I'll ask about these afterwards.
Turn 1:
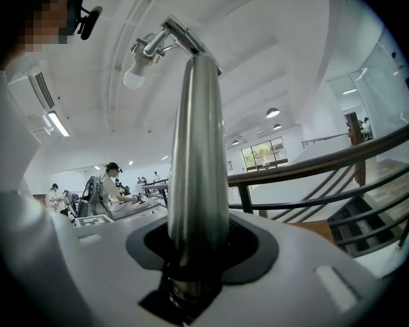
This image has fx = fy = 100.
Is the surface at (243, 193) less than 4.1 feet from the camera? yes
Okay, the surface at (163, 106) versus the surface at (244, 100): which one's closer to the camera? surface at (163, 106)
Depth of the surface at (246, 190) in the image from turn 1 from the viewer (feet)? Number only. 2.0
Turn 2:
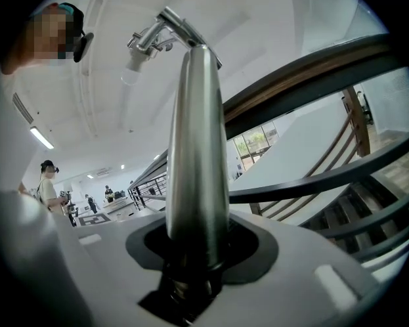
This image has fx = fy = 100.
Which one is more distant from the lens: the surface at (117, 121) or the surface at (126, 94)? surface at (117, 121)
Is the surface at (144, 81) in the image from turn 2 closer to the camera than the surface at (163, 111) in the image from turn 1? yes
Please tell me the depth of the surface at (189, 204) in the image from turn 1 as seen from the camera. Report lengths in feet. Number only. 0.2
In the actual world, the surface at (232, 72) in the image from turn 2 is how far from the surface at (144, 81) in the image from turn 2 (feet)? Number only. 9.5
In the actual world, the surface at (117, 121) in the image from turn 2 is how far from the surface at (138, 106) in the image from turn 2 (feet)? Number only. 3.3
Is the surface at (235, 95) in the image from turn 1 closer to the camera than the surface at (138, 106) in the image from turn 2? no
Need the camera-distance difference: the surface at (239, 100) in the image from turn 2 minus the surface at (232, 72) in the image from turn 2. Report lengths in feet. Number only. -8.1
